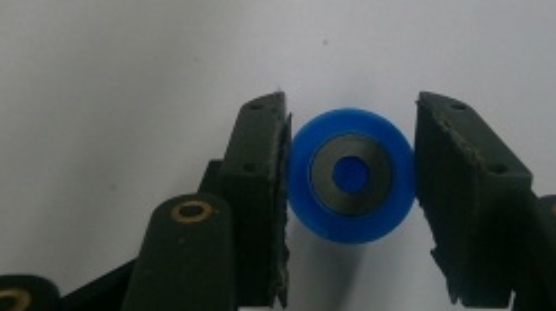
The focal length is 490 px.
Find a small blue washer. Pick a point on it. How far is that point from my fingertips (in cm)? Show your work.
Where the fingertips would meet: at (350, 135), depth: about 11.4 cm
Small blue washer: at (350, 222), depth: about 8.7 cm
Forward = object depth - fingertip depth = 8.7 - 11.4 = -2.7 cm
Right of the fingertips: about -0.2 cm
Down from the fingertips: about 1.4 cm
Straight-line distance = sqrt(forward^2 + right^2 + down^2) = sqrt((-2.7)^2 + (-0.2)^2 + 1.4^2) = 3.0 cm
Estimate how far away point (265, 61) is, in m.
0.147
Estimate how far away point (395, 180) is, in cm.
8.8
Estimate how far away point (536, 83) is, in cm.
15.2
